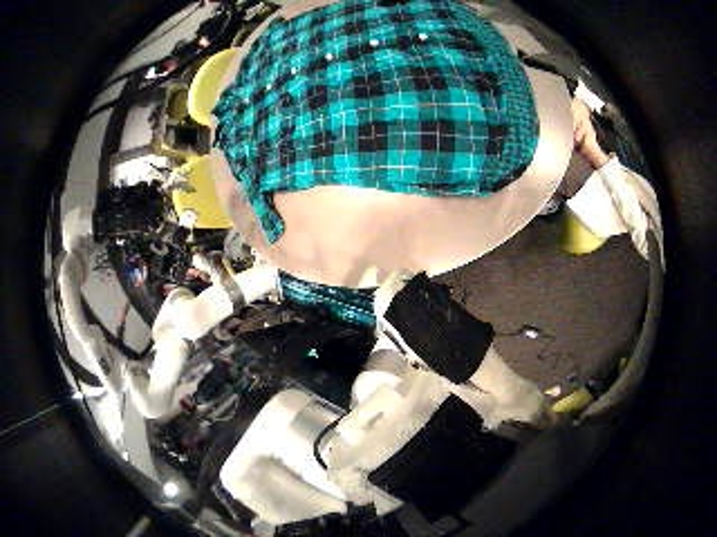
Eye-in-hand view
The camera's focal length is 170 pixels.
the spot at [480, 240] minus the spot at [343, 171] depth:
-40 mm
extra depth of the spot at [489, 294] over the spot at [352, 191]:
588 mm
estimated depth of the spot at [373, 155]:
198 mm
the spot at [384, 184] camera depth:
207 mm
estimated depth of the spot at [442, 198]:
190 mm
